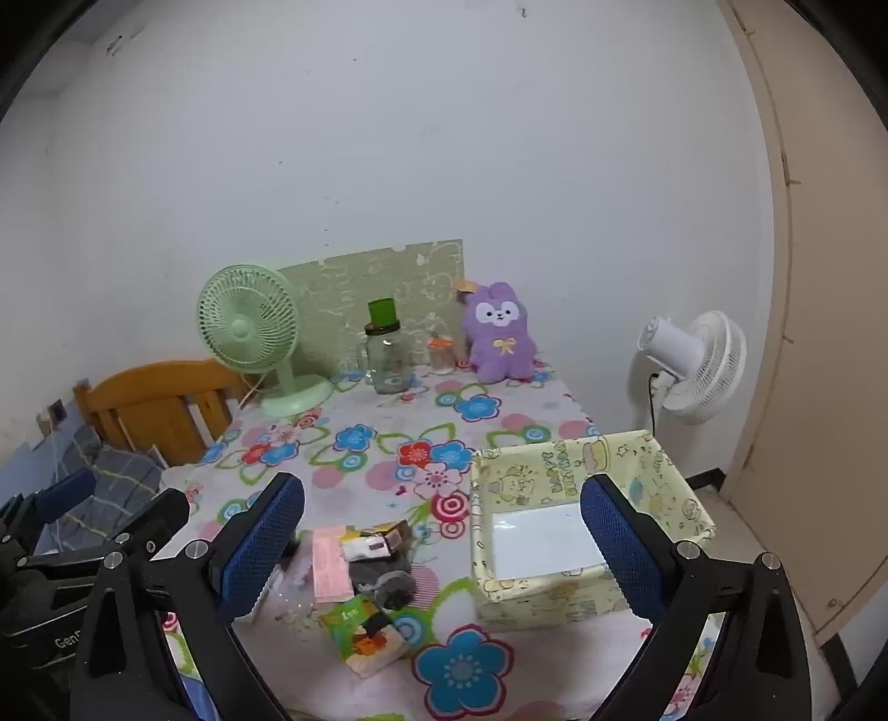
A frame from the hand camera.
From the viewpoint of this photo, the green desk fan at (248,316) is 52.8cm away.
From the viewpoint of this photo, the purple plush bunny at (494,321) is 68.0cm away.
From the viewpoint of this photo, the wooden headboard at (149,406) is 79.7cm away.
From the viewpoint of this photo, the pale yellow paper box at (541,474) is 33.3cm away.
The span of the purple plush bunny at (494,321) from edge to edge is 11.9cm.
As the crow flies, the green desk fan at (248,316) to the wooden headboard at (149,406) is 68.1cm.
